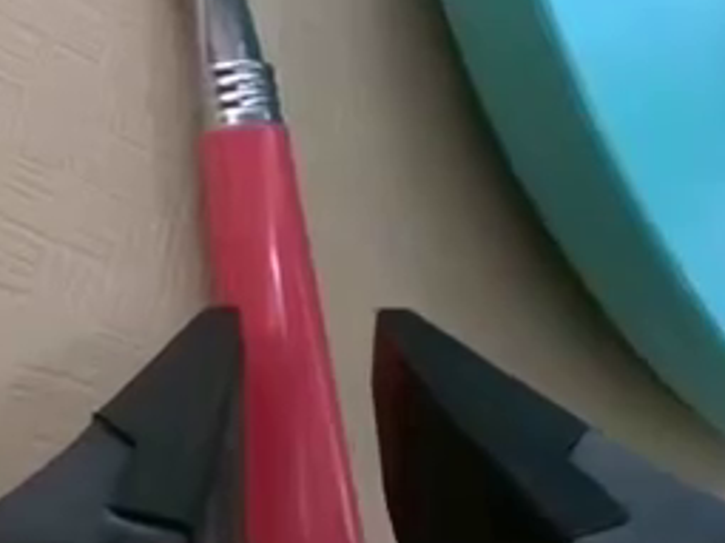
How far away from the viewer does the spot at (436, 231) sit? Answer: The spot at (436, 231) is at a depth of 14.2 centimetres.
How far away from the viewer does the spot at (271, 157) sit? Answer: The spot at (271, 157) is at a depth of 11.7 centimetres.
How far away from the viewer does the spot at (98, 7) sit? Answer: The spot at (98, 7) is at a depth of 10.9 centimetres.
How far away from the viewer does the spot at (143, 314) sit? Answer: The spot at (143, 314) is at a depth of 10.6 centimetres.
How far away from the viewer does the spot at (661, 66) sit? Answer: The spot at (661, 66) is at a depth of 19.1 centimetres.
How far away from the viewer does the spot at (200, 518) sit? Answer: The spot at (200, 518) is at a depth of 6.3 centimetres.
